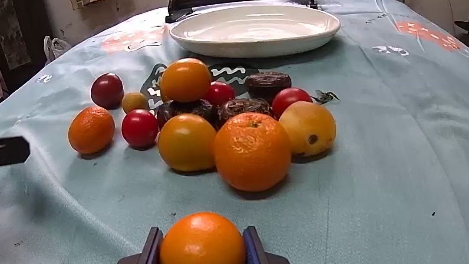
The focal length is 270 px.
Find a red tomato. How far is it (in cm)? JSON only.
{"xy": [140, 128], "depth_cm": 20.1}
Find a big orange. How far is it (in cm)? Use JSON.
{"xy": [252, 151], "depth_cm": 13.7}
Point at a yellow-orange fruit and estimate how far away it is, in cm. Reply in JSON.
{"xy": [187, 143], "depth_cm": 16.3}
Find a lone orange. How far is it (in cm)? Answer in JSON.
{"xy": [203, 255], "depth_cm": 9.7}
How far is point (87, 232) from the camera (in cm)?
14.1
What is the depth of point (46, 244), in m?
0.14
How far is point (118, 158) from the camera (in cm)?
20.8
